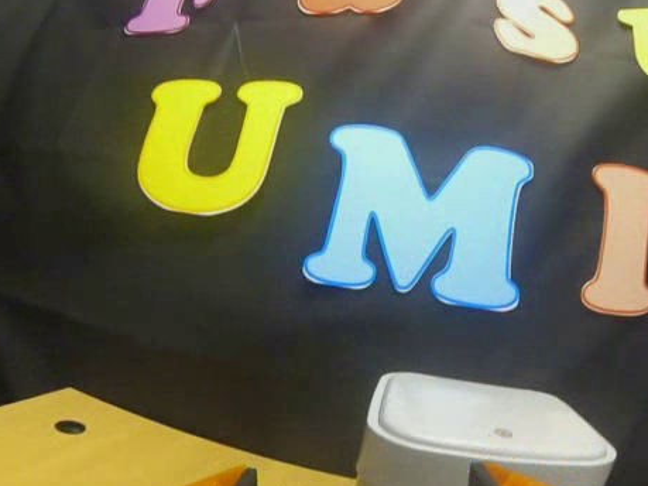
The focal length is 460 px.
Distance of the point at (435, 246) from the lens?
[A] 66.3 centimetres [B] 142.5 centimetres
[A]
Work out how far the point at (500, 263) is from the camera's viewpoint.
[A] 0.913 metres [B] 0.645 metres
[B]
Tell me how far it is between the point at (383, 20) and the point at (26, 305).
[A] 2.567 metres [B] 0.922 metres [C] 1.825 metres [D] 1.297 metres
[B]
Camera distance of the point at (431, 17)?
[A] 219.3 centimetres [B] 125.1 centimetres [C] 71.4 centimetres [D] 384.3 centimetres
[C]
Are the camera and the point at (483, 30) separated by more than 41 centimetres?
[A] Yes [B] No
[A]
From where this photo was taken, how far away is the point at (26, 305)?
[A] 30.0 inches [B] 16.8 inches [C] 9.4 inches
[A]
